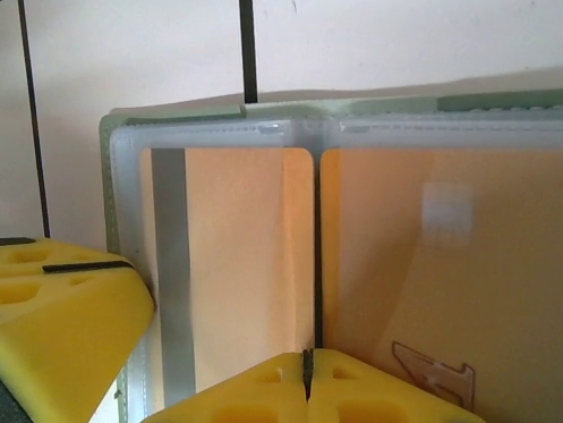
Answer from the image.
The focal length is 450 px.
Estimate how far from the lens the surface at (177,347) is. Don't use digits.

One hundred twenty-one millimetres

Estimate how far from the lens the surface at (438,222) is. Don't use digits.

Seventy millimetres

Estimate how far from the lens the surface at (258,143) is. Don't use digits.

Ninety-seven millimetres

